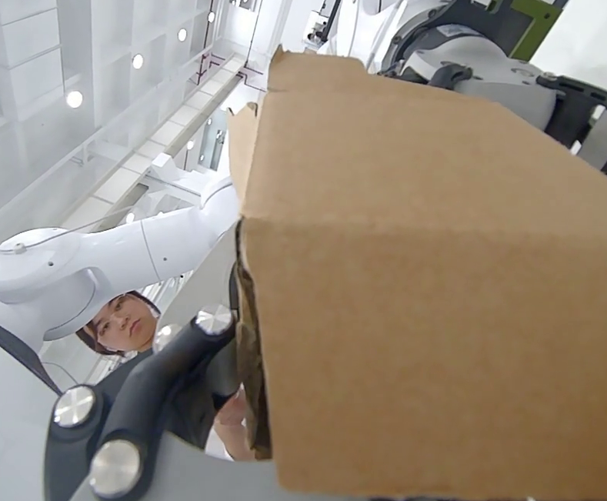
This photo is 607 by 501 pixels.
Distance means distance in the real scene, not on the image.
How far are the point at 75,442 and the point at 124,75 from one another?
19.042ft

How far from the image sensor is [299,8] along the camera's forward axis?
5.152m

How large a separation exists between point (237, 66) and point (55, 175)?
3.368 m

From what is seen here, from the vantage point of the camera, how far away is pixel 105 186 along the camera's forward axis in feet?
15.874

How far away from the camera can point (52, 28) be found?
356.8 centimetres

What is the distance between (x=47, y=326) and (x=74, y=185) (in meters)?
5.058

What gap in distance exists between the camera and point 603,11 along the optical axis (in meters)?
0.304

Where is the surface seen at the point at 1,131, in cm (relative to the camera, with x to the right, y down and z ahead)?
(-330.8, -129.0, 355.5)

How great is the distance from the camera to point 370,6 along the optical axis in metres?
0.254

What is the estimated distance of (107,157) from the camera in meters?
4.855

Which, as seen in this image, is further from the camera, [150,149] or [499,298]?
[150,149]

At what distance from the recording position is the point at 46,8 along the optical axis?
11.141 feet

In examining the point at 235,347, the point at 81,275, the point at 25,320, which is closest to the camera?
the point at 235,347

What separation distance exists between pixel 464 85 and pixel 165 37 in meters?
6.238

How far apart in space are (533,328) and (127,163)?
5810 mm

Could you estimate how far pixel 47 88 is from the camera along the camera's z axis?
383.3 centimetres

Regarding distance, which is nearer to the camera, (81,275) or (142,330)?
(81,275)

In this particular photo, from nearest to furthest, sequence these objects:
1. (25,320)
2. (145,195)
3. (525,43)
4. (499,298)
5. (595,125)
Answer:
1. (499,298)
2. (595,125)
3. (25,320)
4. (525,43)
5. (145,195)

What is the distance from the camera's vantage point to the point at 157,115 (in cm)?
547.9

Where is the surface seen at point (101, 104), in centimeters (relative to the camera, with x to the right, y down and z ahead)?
(-276.3, -200.4, 458.4)

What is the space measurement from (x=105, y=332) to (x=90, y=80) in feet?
15.246

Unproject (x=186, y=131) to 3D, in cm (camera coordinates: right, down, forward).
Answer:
(-185.3, -190.9, 552.8)

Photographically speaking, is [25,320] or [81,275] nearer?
[25,320]
